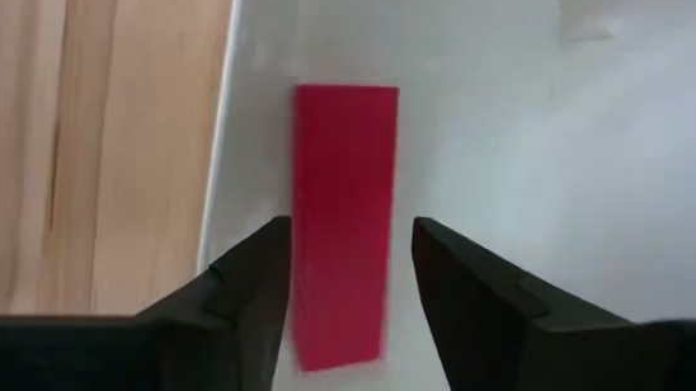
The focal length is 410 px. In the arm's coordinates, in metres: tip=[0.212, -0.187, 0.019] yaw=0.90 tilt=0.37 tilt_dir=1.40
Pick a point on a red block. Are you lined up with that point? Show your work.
Red block: at (344, 220)
Spot straight below the gripper: (343, 225)
Offset right in the picture ≈ 0.002 m
Offset up in the picture ≈ 0.001 m
Picture right, in the arm's axes = (cos(yaw), sin(yaw)) = (cos(0.90), sin(0.90)) = (0.622, 0.783)
Picture up, in the arm's axes = (-sin(yaw), cos(yaw)) = (-0.783, 0.622)
Move = offset right × picture right + offset up × picture up = 0.002 × (0.622, 0.783) + 0.001 × (-0.783, 0.622) = (0.000, 0.002) m
Target = tip + move = (0.212, -0.187) + (0.000, 0.002) = (0.212, -0.185) m
Length of the move = √(0.000² + 0.002²) = 0.002 m
Lined up (within 0.02 m)? 0.002 < 0.02, so yes
